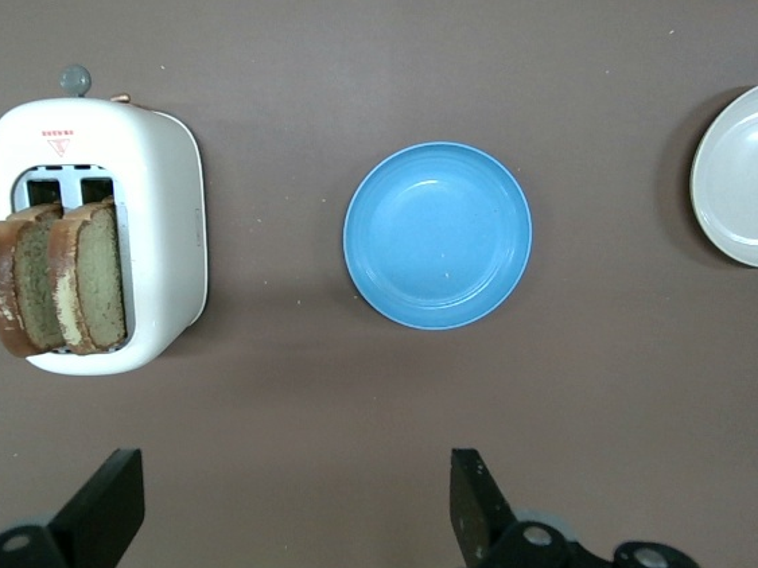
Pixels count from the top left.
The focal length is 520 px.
Question: Judging by the image, how wide do you think the blue plate is, in inches? Tell me briefly.
Answer: Close to 7.8 inches.

Question: Depth reading at the white toaster, in inches? Tell me briefly.
Answer: Maybe 15.5 inches.

